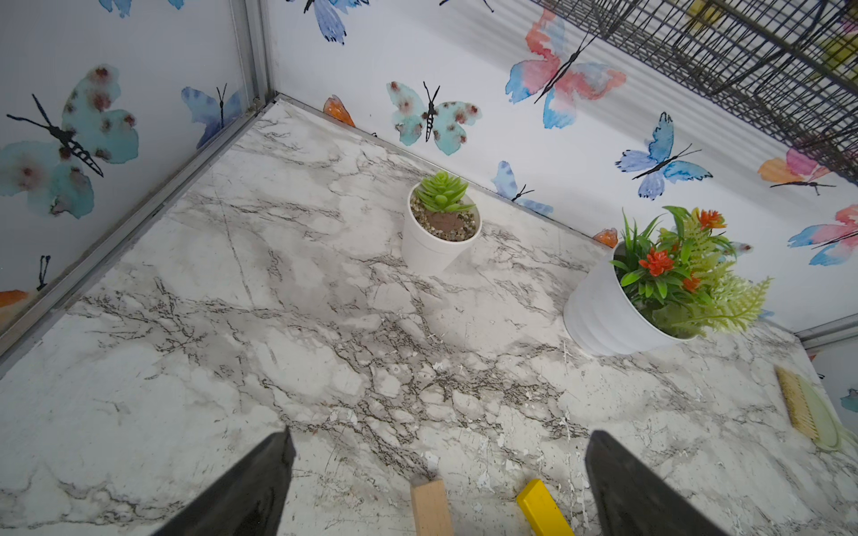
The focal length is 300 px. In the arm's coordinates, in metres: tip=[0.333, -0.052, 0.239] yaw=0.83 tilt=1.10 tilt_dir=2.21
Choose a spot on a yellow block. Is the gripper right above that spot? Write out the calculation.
Yellow block: at (534, 499)
Going straight down, the gripper lands at: (347, 475)
Offset right in the picture ≈ 0.183 m
Offset up in the picture ≈ -0.018 m
Picture right, in the arm's axes = (cos(yaw), sin(yaw)) = (cos(0.83), sin(0.83)) = (0.675, 0.738)
Picture up, in the arm's axes = (-sin(yaw), cos(yaw)) = (-0.738, 0.675)
Move = offset right · picture right + offset up · picture up = 0.183 · (0.675, 0.738) + (-0.018) · (-0.738, 0.675) = (0.137, 0.123) m
New position = tip + move = (0.333, -0.052) + (0.137, 0.123) = (0.470, 0.071) m
Distance to move = √(0.137² + 0.123²) = 0.184 m
Lined up (within 0.02 m)? 0.184 ≥ 0.02, so no
